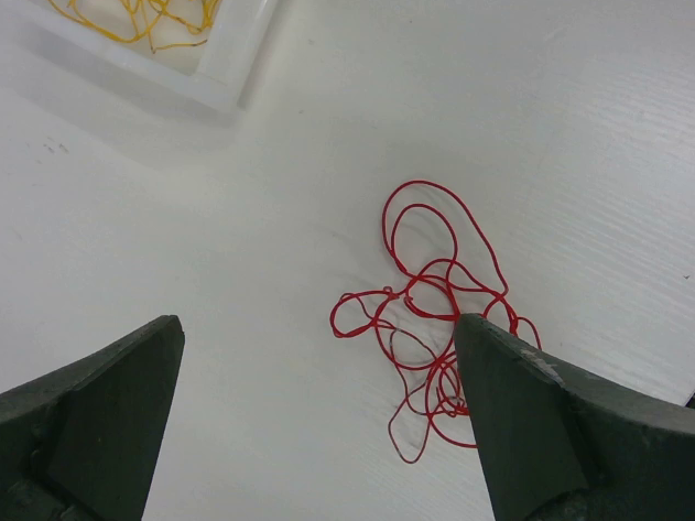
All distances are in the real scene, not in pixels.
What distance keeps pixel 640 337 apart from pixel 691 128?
4.34 inches

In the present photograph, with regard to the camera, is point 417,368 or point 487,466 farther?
point 417,368

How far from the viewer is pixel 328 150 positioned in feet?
0.99

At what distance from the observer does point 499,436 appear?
0.11 metres

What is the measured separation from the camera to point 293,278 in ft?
1.03

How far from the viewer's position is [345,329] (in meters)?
0.31

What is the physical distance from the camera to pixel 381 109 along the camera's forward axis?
0.29 meters

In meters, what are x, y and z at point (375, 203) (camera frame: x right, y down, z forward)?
(0.016, -0.035, 0.295)

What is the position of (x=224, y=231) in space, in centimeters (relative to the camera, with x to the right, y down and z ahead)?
(-8.6, -2.0, 32.6)

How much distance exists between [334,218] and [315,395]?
4.66 inches

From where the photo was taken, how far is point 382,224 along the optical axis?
0.29m

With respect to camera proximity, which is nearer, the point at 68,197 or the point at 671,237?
the point at 671,237

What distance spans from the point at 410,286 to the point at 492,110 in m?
0.11

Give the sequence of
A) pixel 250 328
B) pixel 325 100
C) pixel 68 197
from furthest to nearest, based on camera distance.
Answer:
pixel 68 197
pixel 250 328
pixel 325 100

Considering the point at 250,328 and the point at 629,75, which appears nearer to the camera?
the point at 629,75

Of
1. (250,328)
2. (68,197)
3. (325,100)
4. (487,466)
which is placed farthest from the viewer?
(68,197)

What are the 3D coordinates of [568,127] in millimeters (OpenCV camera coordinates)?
(119, -72, 262)

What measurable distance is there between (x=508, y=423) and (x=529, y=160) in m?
0.20

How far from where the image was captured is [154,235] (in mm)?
343

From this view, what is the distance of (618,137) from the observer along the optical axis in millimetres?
256

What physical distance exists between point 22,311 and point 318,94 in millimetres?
310

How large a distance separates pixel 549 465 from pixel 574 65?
237 millimetres

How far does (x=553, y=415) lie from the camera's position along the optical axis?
87 millimetres
